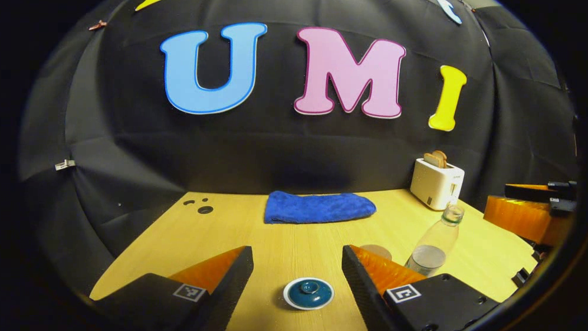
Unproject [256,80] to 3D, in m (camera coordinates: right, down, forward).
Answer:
(-0.112, -0.281, 0.501)

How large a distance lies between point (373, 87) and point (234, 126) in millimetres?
461

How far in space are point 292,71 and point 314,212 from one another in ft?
1.622

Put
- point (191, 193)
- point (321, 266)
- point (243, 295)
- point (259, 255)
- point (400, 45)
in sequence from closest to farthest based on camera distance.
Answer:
point (243, 295)
point (321, 266)
point (259, 255)
point (400, 45)
point (191, 193)

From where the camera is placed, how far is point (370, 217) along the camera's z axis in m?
0.570

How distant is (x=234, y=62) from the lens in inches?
18.22

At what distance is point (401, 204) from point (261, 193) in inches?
21.35

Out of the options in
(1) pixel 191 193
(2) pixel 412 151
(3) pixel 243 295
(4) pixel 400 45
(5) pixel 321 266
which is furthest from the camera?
(1) pixel 191 193

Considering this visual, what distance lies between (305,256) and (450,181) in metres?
0.543

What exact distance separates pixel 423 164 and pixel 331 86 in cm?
48.3

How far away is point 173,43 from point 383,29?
69.1cm

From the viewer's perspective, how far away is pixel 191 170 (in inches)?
25.05

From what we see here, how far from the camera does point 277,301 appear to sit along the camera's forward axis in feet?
0.866

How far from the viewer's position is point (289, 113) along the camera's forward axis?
0.558m

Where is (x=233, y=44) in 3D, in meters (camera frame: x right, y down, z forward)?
(-0.181, -0.402, 0.433)

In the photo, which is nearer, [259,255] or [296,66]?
[259,255]

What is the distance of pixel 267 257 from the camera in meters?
0.401

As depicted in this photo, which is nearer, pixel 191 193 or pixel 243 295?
pixel 243 295

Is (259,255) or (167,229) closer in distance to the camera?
(259,255)

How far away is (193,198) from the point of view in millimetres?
705

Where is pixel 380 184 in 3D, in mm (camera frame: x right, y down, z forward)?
(350, 87, 715)

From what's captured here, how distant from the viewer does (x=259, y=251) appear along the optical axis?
42.6 cm

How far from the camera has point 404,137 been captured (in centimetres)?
61.3
